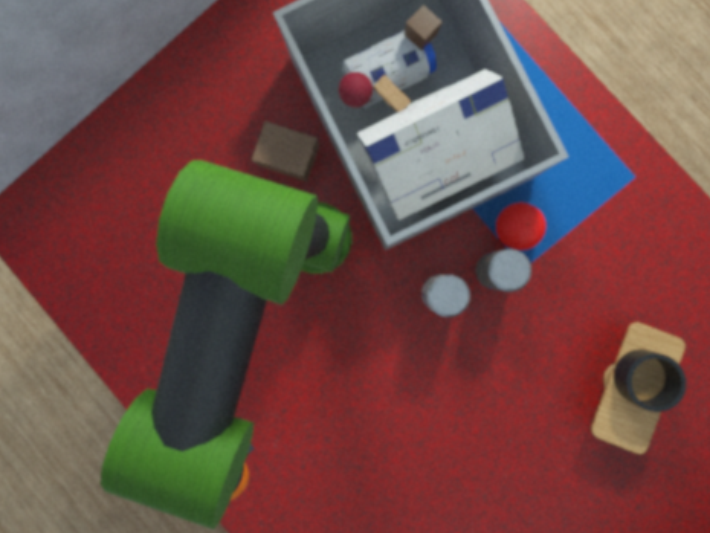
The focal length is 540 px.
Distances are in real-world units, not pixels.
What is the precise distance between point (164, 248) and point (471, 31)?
2.309ft

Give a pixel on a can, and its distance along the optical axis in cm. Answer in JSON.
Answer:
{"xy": [504, 271], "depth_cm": 84.7}

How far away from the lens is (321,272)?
949 millimetres

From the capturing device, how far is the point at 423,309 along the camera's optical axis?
3.191 feet

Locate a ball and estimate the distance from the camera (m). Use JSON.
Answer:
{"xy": [355, 89], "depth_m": 0.843}

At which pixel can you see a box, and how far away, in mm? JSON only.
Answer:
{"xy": [286, 151], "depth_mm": 933}

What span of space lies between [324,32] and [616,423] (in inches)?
32.67

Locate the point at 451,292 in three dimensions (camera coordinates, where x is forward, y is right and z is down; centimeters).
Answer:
(85.0, 15.2, 4.0)

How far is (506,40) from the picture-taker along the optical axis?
0.803 meters

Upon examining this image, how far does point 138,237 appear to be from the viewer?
3.261 ft

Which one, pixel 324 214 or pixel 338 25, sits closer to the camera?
pixel 324 214

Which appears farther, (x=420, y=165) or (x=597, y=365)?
(x=597, y=365)

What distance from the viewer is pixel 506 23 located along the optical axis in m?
0.973

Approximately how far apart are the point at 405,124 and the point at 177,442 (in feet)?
1.782

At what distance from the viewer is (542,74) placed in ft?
3.179

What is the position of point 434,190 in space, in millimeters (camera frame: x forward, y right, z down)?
(856, 127, -123)

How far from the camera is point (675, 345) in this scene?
894 millimetres

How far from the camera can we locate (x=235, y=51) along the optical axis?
0.991 meters

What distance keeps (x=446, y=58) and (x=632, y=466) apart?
79.8 centimetres
